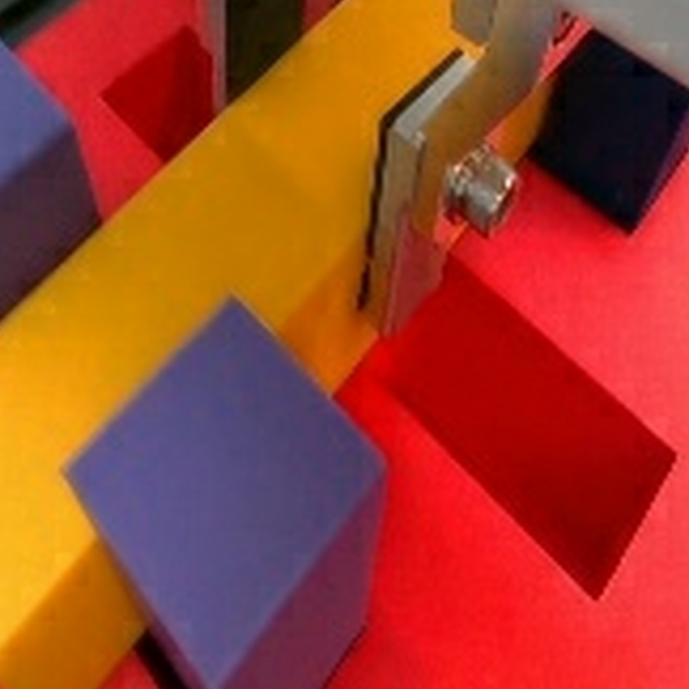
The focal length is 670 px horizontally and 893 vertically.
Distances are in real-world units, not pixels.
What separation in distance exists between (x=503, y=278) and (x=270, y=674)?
0.105 meters

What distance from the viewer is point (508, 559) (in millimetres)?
138

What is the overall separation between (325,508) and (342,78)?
8.0 cm

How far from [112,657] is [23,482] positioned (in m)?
0.034

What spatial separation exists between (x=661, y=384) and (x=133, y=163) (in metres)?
0.139

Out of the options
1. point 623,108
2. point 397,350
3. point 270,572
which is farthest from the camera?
point 397,350

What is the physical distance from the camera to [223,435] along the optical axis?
85 mm

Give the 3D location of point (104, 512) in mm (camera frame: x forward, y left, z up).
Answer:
(79, 30, -16)

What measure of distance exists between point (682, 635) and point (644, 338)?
5.2 cm

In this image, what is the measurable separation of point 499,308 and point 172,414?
0.336 ft

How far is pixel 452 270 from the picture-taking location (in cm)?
17.2

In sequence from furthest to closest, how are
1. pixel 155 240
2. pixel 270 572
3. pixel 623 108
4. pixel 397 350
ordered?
1. pixel 397 350
2. pixel 623 108
3. pixel 155 240
4. pixel 270 572

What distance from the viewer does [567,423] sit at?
0.170 m

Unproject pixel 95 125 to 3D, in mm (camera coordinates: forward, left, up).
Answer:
(187, 72, 48)

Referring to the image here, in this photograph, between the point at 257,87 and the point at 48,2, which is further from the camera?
the point at 48,2

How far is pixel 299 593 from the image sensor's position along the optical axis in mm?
80

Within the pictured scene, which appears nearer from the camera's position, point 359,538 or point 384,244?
point 359,538

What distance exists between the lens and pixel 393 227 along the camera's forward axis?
11.7cm

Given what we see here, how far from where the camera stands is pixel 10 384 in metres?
0.103

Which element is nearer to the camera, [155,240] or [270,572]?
[270,572]

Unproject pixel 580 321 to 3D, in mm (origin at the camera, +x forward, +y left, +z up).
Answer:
(164, -56, 4)

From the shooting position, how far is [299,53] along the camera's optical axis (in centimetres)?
14.1

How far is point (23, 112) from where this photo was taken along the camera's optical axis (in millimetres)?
110
